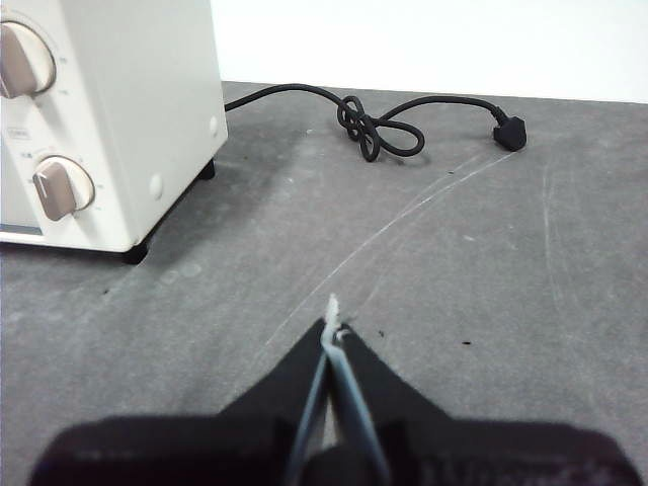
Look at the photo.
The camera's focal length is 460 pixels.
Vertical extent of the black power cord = 4 centimeters
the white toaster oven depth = 27 centimeters
